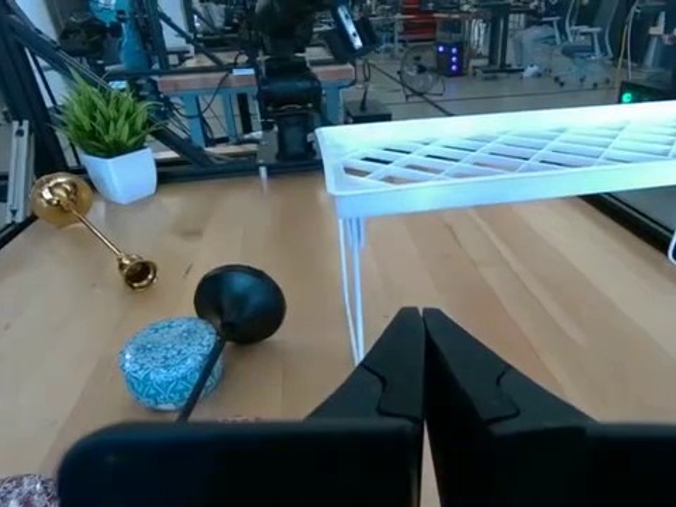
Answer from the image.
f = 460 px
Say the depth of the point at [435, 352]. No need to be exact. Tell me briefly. 0.08 meters or so.
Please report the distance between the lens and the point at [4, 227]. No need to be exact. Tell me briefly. Roughly 0.63 meters.
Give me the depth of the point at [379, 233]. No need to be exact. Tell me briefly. About 0.53 meters from the camera.
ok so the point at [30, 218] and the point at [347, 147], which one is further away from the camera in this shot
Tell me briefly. Looks like the point at [30, 218].
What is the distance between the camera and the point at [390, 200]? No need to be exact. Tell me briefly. Its depth is about 0.23 meters.
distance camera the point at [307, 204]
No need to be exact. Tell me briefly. It's 0.62 meters away.
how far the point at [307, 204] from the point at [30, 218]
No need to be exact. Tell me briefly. I'd say 0.37 meters.
